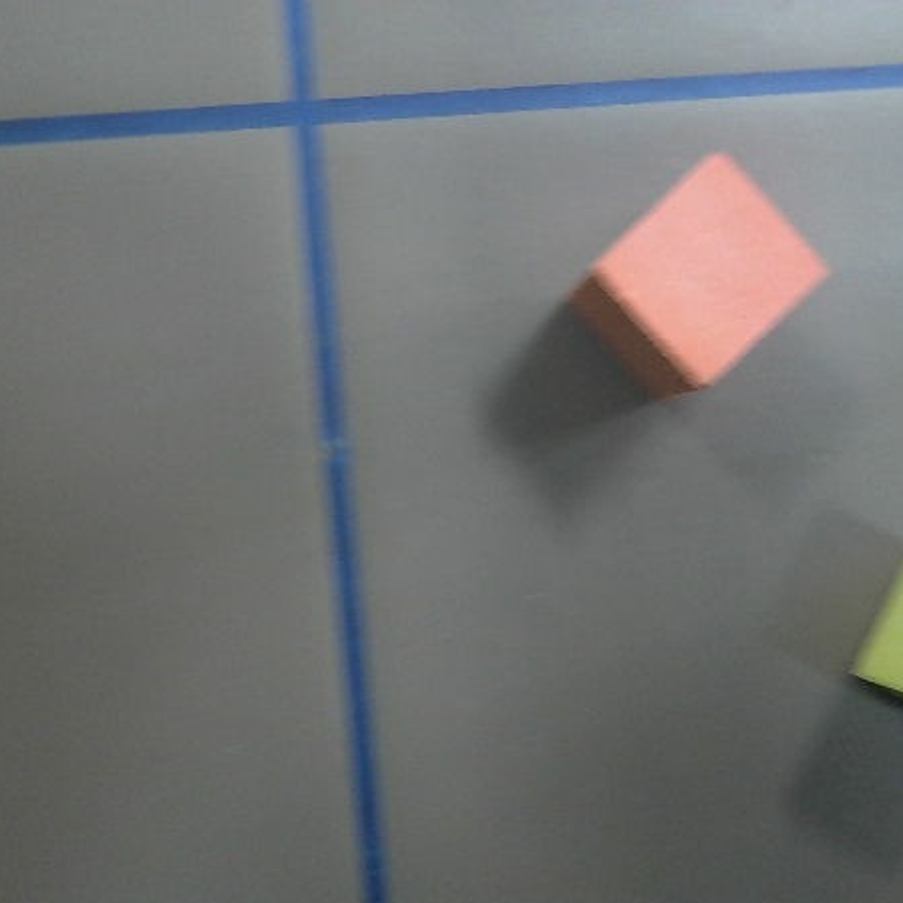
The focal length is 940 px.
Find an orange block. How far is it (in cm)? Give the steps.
Pixel: (710, 266)
Opposite edges: (617, 356), (775, 209)
Apparent size = √((775 − 617)² + (356 − 209)²) = 216 px
Actual size ≈ 7.9 cm
Depth = focal length × actual size ÷ apparent size = 940 × 7.9 ÷ 216 = 34.4 cm
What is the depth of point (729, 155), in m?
0.393
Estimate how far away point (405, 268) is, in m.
0.377
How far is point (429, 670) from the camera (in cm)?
38.0
